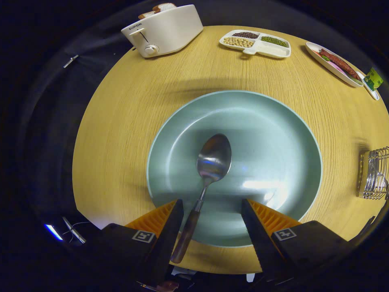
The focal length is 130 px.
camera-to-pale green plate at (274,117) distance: 138 millimetres
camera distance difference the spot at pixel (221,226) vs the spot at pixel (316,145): 29 millimetres
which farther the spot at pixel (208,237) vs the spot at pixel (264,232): the spot at pixel (208,237)
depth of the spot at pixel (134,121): 215 millimetres
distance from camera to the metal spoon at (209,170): 146 millimetres
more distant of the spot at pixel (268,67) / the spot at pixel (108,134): the spot at pixel (108,134)
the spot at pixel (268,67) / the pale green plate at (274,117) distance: 138 millimetres
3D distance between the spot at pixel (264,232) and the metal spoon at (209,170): 96 millimetres
